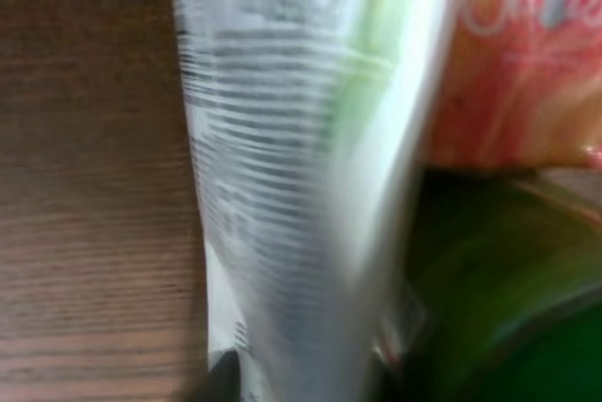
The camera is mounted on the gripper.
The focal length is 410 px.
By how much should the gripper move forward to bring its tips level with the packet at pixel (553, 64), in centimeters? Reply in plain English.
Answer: The forward distance from the fingertips along the tool axis to the packet at pixel (553, 64) is 3.0 cm.
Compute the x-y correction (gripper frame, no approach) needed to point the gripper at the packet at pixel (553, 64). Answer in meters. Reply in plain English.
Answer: The sideways and vertical offset from the gripper's axis to the packet at pixel (553, 64) is 0.060 m to the right and 0.066 m up.
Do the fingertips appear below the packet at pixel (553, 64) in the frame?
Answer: Yes.
